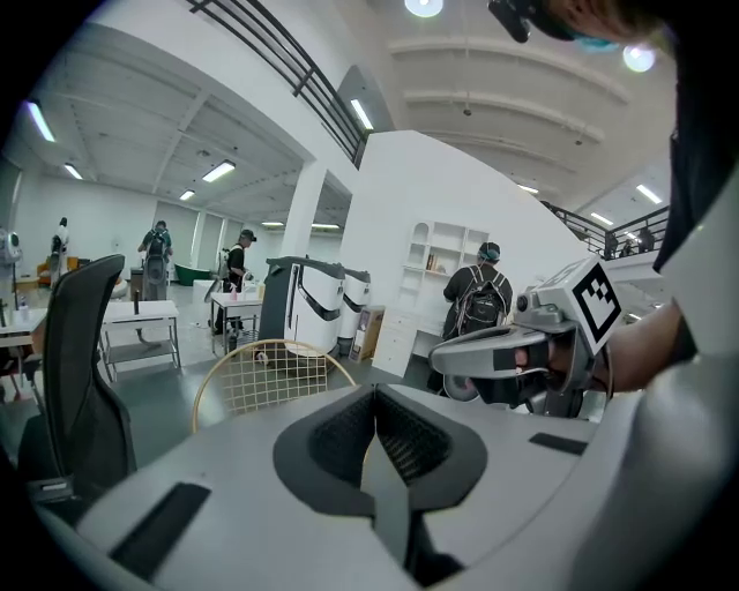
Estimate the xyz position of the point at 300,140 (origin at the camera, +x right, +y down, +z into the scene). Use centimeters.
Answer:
(-80.4, -175.7, 147.9)

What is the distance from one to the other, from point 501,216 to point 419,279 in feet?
4.653

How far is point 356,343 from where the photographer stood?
201.5 cm

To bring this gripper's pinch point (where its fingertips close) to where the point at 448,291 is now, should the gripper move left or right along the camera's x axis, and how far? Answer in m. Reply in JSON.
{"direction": "right", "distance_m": 0.680}

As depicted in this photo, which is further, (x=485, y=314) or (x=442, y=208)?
(x=442, y=208)

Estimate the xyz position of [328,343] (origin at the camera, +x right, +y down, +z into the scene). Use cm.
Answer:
(-42.1, 44.4, 160.6)

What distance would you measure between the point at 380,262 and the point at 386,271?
0.535 ft

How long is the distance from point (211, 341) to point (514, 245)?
4.093 m

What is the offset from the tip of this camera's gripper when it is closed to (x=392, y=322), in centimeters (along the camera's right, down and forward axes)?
(20.6, 23.3, 181.1)

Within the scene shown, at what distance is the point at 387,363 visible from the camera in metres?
1.956

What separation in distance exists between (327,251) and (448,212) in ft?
11.567

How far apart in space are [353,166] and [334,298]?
7.656 ft

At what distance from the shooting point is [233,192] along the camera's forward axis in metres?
3.391

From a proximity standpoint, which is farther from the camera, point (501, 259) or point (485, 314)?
point (501, 259)

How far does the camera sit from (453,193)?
6.806 ft

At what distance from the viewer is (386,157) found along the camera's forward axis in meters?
2.419

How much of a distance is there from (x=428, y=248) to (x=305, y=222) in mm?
1573

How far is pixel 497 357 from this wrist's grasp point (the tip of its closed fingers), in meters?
0.112

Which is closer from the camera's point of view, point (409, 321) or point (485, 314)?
point (485, 314)

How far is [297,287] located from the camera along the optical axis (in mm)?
1407

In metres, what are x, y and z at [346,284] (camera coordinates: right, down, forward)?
(-0.302, -0.147, 2.027)

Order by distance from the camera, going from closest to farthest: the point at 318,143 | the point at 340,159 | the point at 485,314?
the point at 485,314, the point at 318,143, the point at 340,159

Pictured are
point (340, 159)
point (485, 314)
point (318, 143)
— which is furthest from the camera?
point (340, 159)

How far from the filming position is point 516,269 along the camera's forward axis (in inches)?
72.56

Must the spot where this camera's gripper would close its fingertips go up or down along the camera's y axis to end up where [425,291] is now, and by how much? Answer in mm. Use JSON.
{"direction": "up", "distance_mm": 125}

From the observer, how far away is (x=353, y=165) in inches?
96.76

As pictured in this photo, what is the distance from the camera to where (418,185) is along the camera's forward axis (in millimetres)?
2240
